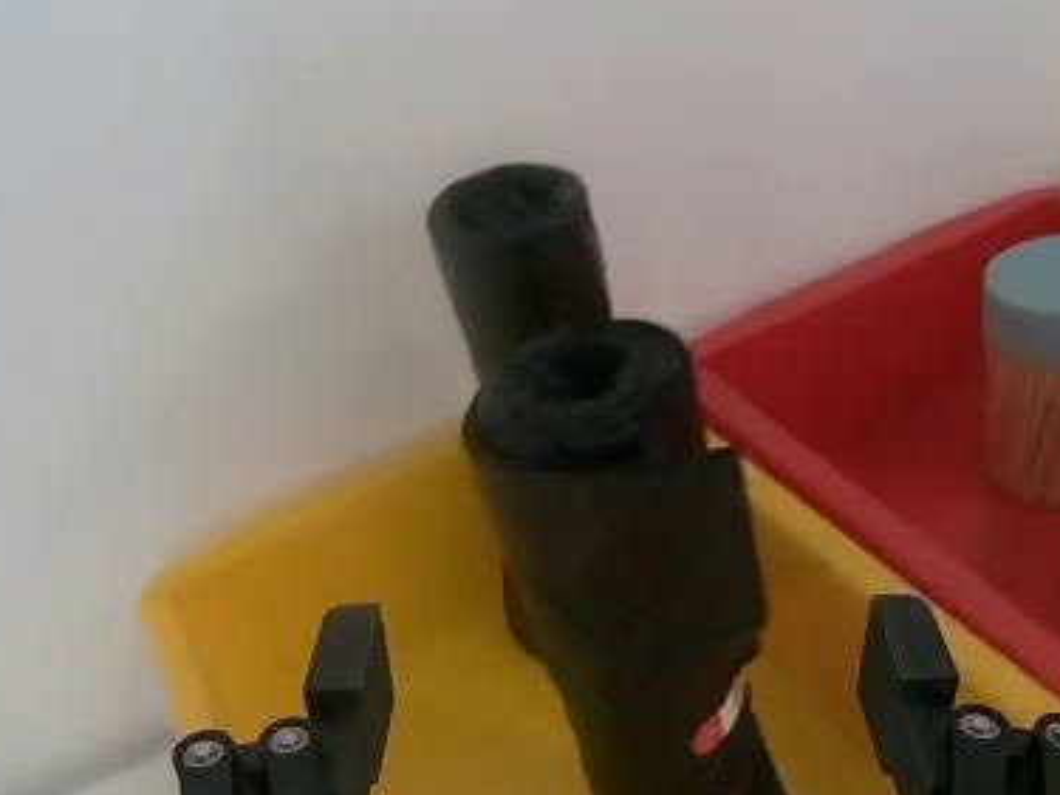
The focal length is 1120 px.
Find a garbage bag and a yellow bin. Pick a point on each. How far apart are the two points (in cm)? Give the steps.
Garbage bag: pixel (640, 564), depth ≈ 20.7 cm
Yellow bin: pixel (433, 720), depth ≈ 37.7 cm
Gap across the image ≈ 8.5 cm
Depth gap = 37.7 − 20.7 = 17.0 cm
Total distance = √(gap across the image² + depth gap²) = √(8.5² + 17.0²) = 19.0 cm
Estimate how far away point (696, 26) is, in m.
0.354
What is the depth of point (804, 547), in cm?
30.9
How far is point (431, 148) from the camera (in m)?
0.338
